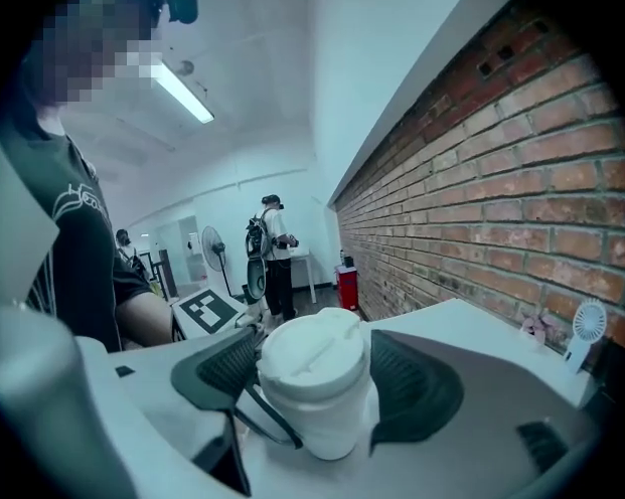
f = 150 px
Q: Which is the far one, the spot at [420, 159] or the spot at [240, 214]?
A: The spot at [240, 214]
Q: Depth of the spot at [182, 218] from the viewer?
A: 2.34 metres
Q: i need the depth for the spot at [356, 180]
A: 1.19 metres
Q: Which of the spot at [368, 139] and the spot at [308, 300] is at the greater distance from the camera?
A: The spot at [308, 300]
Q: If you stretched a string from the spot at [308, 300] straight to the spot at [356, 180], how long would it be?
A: 1.70 metres
